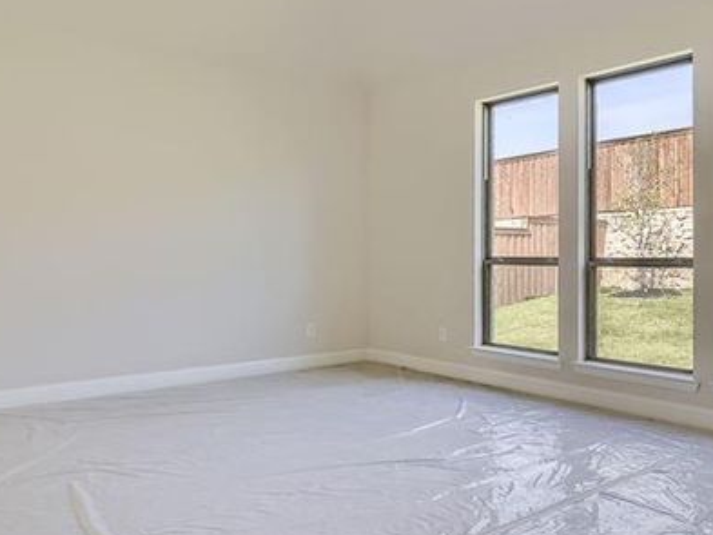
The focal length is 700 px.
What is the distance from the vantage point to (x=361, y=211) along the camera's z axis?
6.66m

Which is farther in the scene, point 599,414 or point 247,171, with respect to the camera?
point 247,171

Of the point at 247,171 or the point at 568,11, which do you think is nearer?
the point at 568,11

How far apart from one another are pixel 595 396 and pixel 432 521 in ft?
7.45

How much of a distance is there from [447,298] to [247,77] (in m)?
2.47

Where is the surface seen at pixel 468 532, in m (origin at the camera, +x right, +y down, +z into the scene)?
(0.44, 1.00, 2.70)

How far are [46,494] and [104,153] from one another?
2735mm

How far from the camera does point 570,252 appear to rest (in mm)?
4888

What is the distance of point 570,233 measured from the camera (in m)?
4.89

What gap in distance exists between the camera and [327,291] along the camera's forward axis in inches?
254

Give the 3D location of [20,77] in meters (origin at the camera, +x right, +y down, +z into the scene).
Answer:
(-2.20, -1.29, 4.98)

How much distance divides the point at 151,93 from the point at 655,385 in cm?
415

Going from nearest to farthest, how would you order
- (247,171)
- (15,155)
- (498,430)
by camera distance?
1. (498,430)
2. (15,155)
3. (247,171)

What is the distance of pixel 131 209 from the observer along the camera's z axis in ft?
17.8

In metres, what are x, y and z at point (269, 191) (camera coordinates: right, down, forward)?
(-0.70, -0.66, 6.09)

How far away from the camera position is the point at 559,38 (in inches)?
190

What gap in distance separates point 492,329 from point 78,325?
3.06 meters

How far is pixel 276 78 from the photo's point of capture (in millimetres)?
6073

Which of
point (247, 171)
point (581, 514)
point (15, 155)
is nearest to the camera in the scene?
point (581, 514)

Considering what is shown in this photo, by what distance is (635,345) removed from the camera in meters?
4.59

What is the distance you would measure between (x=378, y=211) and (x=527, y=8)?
2.48 meters

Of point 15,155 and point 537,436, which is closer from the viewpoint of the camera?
point 537,436

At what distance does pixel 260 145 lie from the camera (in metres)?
6.02
